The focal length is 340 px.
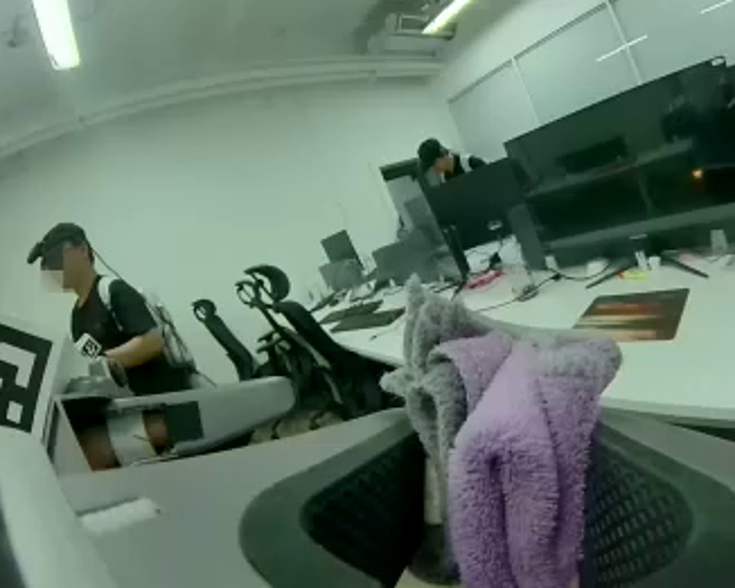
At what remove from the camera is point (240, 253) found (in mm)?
3390

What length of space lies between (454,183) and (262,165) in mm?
2512

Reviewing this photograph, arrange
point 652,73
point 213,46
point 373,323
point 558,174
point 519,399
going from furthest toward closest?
point 213,46 > point 652,73 > point 373,323 > point 558,174 > point 519,399

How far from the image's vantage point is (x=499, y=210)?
1562 millimetres

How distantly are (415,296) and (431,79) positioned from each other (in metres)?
5.087

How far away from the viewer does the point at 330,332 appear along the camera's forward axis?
5.715ft

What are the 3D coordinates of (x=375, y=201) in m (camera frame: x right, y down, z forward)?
(0.058, -1.029, 3.845)

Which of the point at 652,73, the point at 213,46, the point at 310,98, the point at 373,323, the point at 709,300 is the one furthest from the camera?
the point at 310,98

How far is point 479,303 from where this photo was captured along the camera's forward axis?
3.735ft

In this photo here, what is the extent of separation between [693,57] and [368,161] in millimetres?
3530

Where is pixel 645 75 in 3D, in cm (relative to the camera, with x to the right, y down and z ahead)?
(235.3, -196.5, 193.1)

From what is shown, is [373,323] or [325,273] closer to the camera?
[373,323]

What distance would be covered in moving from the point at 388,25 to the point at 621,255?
3.705 metres

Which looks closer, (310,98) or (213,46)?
(213,46)

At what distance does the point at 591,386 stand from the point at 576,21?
3.877m

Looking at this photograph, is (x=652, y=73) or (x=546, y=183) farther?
(x=652, y=73)

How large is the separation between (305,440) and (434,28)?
3.863 m

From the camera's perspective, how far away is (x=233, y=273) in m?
3.359

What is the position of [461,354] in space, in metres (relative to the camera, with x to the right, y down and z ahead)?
(0.026, 0.018, 0.097)

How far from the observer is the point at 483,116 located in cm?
375.4

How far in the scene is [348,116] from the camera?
3.781 metres

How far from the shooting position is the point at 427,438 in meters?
0.096

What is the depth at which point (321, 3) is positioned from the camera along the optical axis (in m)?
2.859
